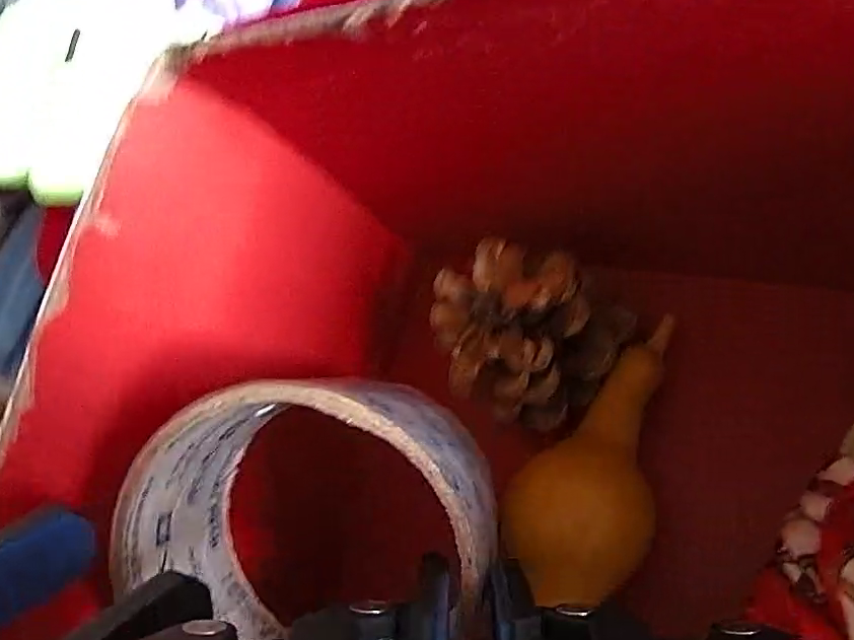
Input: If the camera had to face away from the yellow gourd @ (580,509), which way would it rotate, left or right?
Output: Left.
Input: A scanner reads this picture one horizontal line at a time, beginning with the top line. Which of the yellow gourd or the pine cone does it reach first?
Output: The pine cone.
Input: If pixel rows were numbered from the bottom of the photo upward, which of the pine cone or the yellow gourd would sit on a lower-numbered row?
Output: The yellow gourd.
